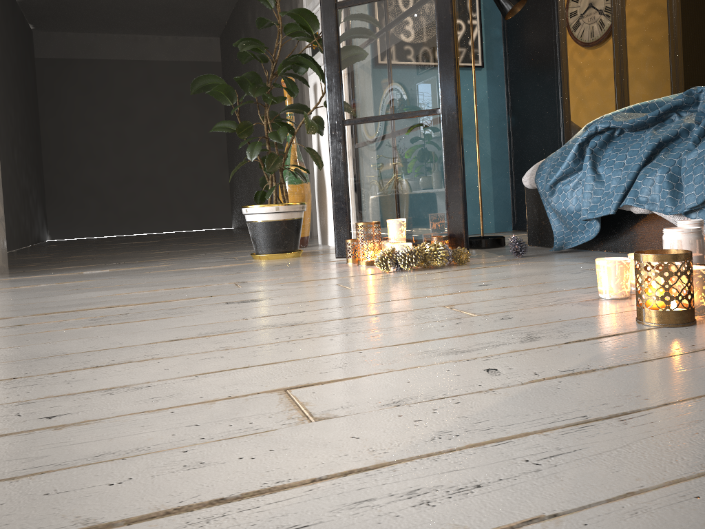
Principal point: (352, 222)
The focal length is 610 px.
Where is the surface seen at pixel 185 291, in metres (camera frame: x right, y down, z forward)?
(-0.59, 0.24, 2.15)

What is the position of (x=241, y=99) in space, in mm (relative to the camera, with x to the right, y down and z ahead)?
(-623, -695, 3432)

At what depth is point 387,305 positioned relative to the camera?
1.60m

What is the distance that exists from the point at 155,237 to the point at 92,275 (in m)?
4.65

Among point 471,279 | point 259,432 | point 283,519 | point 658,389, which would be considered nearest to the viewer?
point 283,519

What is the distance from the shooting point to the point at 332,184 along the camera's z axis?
294cm

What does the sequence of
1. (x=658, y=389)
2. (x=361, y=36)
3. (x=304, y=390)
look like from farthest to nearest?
(x=361, y=36) > (x=304, y=390) > (x=658, y=389)

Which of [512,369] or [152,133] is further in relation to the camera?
[152,133]

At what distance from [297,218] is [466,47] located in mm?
1871

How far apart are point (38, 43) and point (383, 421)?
9.59m

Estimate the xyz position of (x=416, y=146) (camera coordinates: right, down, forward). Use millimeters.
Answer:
(289, -347, 2766)

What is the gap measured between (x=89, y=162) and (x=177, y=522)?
9.28 metres

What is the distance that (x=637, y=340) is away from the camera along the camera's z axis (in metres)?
1.08

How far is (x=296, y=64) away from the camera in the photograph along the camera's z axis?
3338 mm

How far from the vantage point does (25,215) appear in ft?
23.0

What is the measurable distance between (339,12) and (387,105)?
1.68ft

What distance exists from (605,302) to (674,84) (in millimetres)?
3280

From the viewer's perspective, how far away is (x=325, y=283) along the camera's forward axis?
2143 mm

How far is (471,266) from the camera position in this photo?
2.38 m

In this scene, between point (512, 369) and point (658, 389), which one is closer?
point (658, 389)

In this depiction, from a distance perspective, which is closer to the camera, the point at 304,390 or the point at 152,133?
the point at 304,390

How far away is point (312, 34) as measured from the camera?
10.5ft

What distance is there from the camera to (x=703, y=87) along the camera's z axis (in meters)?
2.35
